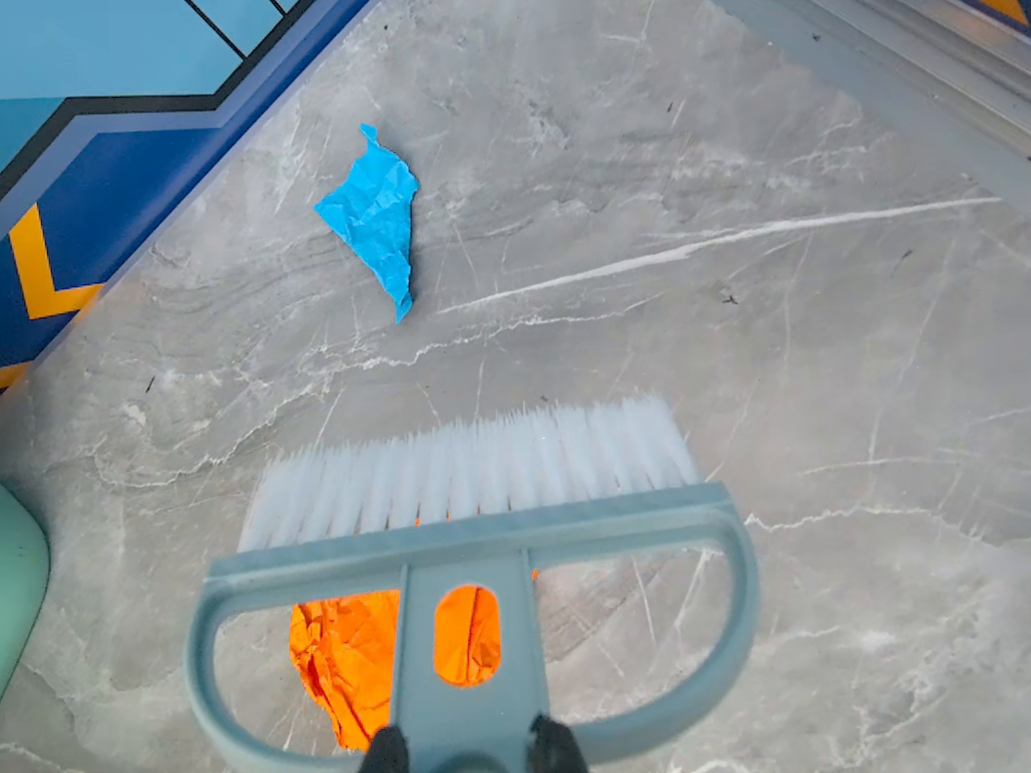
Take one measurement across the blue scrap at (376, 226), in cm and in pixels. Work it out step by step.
Actual span ≈ 4.3 cm
Endpoints: (349, 247), (414, 199)
Span in the image = √((414 - 349)² + (247 - 199)²) = 81 px
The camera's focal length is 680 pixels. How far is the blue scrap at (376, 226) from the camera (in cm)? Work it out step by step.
Distance = focal length · actual span / span in the image = 680 · 4.3 / 81 = 36.1 cm
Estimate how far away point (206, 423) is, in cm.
39.1
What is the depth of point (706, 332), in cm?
28.2
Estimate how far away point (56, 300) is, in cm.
49.4
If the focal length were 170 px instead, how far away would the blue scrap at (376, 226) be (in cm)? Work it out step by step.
Distance = focal length · actual span / span in the image = 170 · 4.3 / 81 = 9.0 cm
